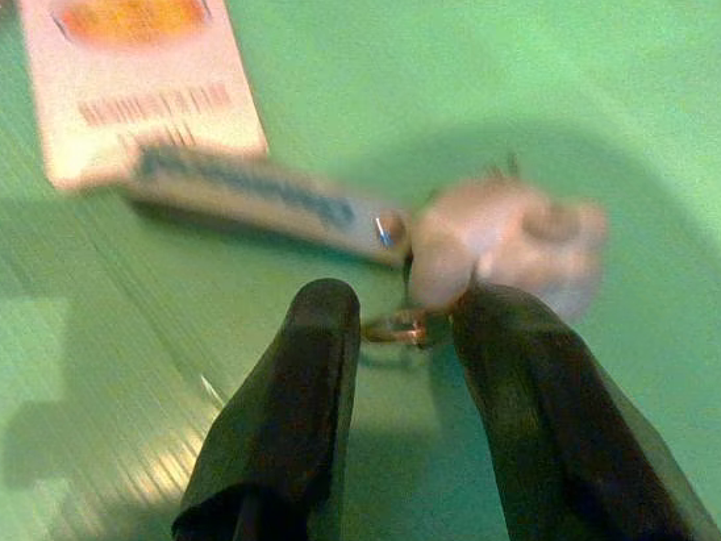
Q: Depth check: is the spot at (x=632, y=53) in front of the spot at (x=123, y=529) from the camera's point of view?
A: no
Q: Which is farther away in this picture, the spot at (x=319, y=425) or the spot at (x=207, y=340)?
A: The spot at (x=207, y=340) lies farther out.
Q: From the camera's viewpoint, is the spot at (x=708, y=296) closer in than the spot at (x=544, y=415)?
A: no
